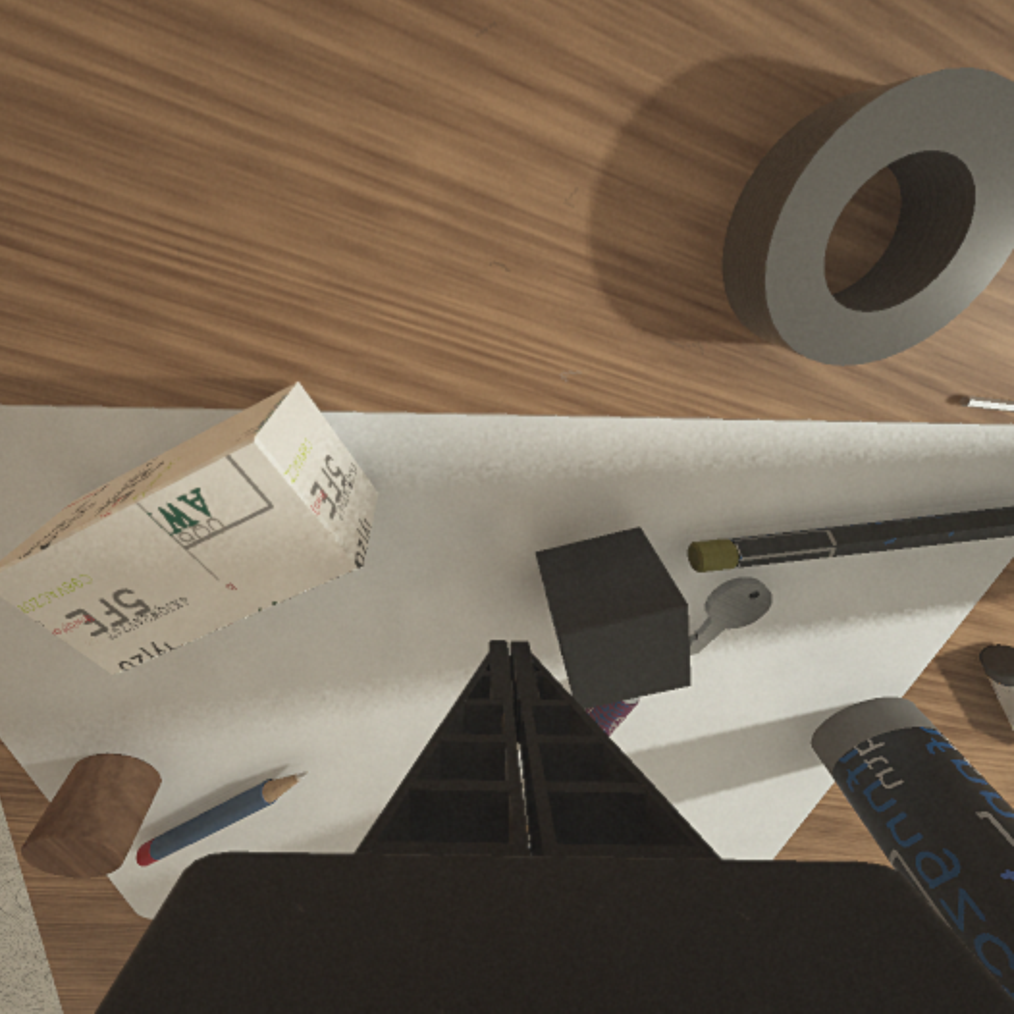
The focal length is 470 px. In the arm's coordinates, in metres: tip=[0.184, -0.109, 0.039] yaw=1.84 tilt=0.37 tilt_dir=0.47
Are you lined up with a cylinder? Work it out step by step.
Cylinder: at (93, 816)
Going straight down, the gripper lands at: (499, 599)
Error right in the image ≈ -0.164 m
Error up in the image ≈ -0.084 m
Image right, in the arm's axes = (cos(yaw), sin(yaw)) = (cos(1.84), sin(1.84)) = (-0.266, 0.964)
Image up, in the arm's axes = (-sin(yaw), cos(yaw)) = (-0.964, -0.266)
Move = error right × image right + error up × image up = -0.164 × (-0.266, 0.964) + (-0.084) × (-0.964, -0.266) = (0.125, -0.136) m
New position = tip + move = (0.184, -0.109) + (0.125, -0.136) = (0.309, -0.245) m
Distance to move = √(0.125² + (-0.136)²) = 0.185 m
Lined up (within 0.02 m)? 0.185 ≥ 0.02, so no
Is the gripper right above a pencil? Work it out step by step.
Pencil: at (851, 540)
Going straight down, the gripper lands at: (499, 599)
Error right in the image ≈ 0.119 m
Error up in the image ≈ 0.029 m
Image right, in the arm's axes = (cos(yaw), sin(yaw)) = (cos(1.84), sin(1.84)) = (-0.266, 0.964)
Image up, in the arm's axes = (-sin(yaw), cos(yaw)) = (-0.964, -0.266)
Move = error right × image right + error up × image up = 0.119 × (-0.266, 0.964) + 0.029 × (-0.964, -0.266) = (-0.060, 0.107) m
New position = tip + move = (0.184, -0.109) + (-0.060, 0.107) = (0.124, -0.002) m
Distance to move = √((-0.060)² + 0.107²) = 0.123 m
Lined up (within 0.02 m)? 0.123 ≥ 0.02, so no
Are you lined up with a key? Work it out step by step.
Key: at (731, 610)
Going straight down, the gripper lands at: (499, 599)
Error right in the image ≈ 0.090 m
Error up in the image ≈ -0.007 m
Image right, in the arm's axes = (cos(yaw), sin(yaw)) = (cos(1.84), sin(1.84)) = (-0.266, 0.964)
Image up, in the arm's axes = (-sin(yaw), cos(yaw)) = (-0.964, -0.266)
Move = error right × image right + error up × image up = 0.090 × (-0.266, 0.964) + (-0.007) × (-0.964, -0.266) = (-0.017, 0.089) m
New position = tip + move = (0.184, -0.109) + (-0.017, 0.089) = (0.167, -0.020) m
Distance to move = √((-0.017)² + 0.089²) = 0.091 m
Lined up (within 0.02 m)? 0.091 ≥ 0.02, so no
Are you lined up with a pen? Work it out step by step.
Pen: at (216, 818)
Going straight down, the gripper lands at: (499, 599)
Error right in the image ≈ -0.133 m
Error up in the image ≈ -0.126 m
Image right, in the arm's axes = (cos(yaw), sin(yaw)) = (cos(1.84), sin(1.84)) = (-0.266, 0.964)
Image up, in the arm's axes = (-sin(yaw), cos(yaw)) = (-0.964, -0.266)
Move = error right × image right + error up × image up = -0.133 × (-0.266, 0.964) + (-0.126) × (-0.964, -0.266) = (0.157, -0.095) m
New position = tip + move = (0.184, -0.109) + (0.157, -0.095) = (0.341, -0.204) m
Distance to move = √(0.157² + (-0.095)²) = 0.184 m
Lined up (within 0.02 m)? 0.184 ≥ 0.02, so no
